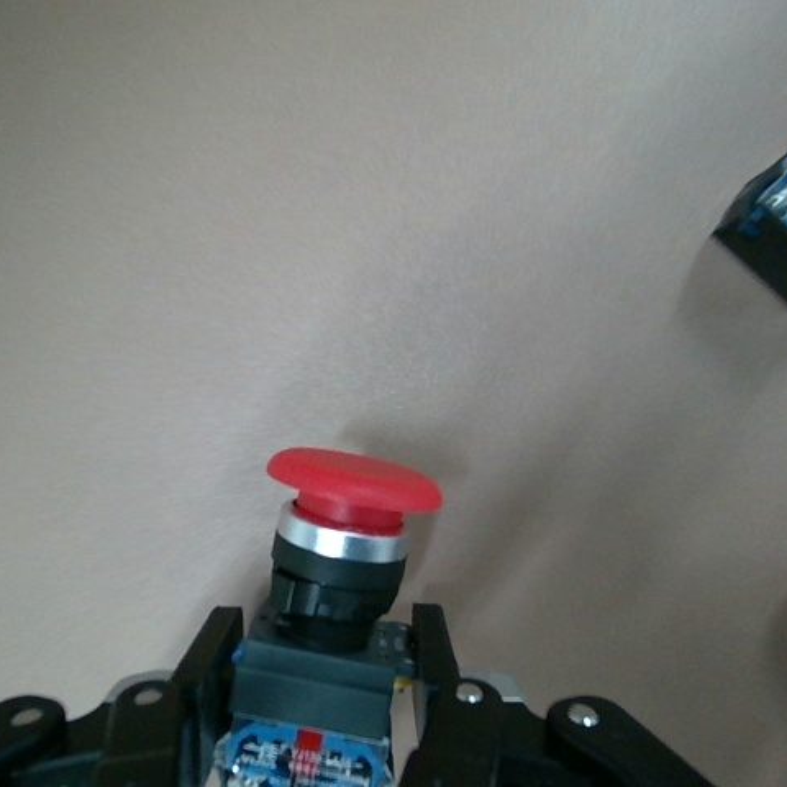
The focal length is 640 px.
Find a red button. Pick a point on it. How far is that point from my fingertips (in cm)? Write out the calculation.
Where the fingertips would meet: at (324, 640), depth: about 16.4 cm
Red button: at (361, 492), depth: about 13.2 cm
Ahead = object depth - fingertip depth = 13.2 - 16.4 = -3.2 cm
Right of the fingertips: about 1.0 cm
Down from the fingertips: about -4.3 cm
Distance = sqrt(ahead^2 + right^2 + down^2) = sqrt((-3.2)^2 + 1.0^2 + (-4.3)^2) = 5.5 cm
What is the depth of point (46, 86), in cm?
19.6
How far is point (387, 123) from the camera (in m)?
0.187
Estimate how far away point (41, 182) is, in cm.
19.4
